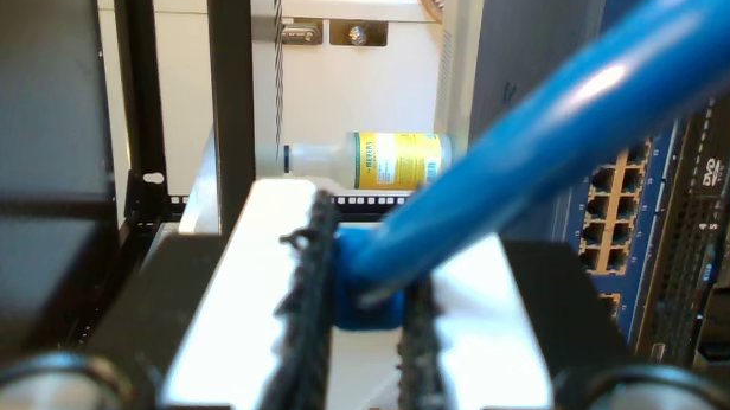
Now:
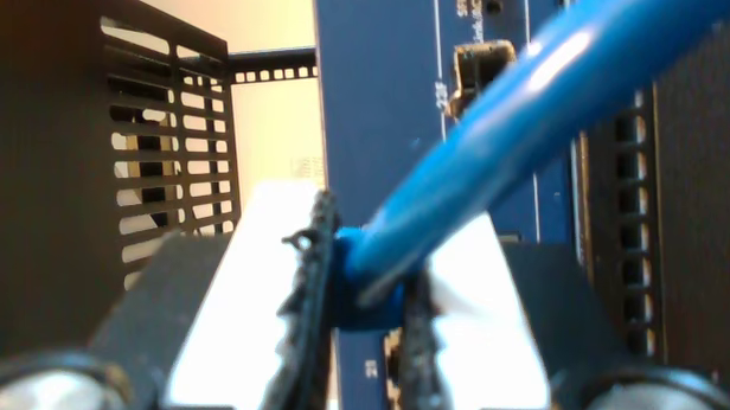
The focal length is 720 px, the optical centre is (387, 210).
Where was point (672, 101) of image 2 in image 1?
[725, 93]
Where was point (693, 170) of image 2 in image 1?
[726, 119]
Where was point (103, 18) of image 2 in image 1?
out of view
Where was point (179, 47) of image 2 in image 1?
out of view
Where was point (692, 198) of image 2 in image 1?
[722, 129]
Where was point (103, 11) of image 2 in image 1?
out of view
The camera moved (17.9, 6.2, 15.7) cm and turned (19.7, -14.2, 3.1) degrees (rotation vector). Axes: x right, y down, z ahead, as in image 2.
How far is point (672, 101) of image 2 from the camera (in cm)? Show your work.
Same point in image 1: (725, 93)
Lens distortion: small
Corrected for the turn = (725, 93) rotated by (-19.7, 14.2, -3.1) degrees = (976, 319)
Disparity in x = 976 - 672 = 304 px
Pixels from centre = 976 - 387 = 589 px
Depth = (focal length * move right - pixels from centre * move ahead) / disparity = (720 * 17.9 - 589 * 15.7) / 304 = (12888 - 9247.3) / 304 = 3640.7 / 304 = 12.0 cm
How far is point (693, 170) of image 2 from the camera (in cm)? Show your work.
Same point in image 1: (726, 119)
Lens distortion: small
Corrected for the turn = (726, 119) rotated by (-19.7, 14.2, -3.1) degrees = (986, 349)
Disparity in x = 986 - 693 = 293 px
Pixels from centre = 986 - 387 = 599 px
Depth = (focal length * move right - pixels from centre * move ahead) / disparity = (720 * 17.9 - 599 * 15.7) / 293 = (12888 - 9404.3) / 293 = 3483.7 / 293 = 11.9 cm
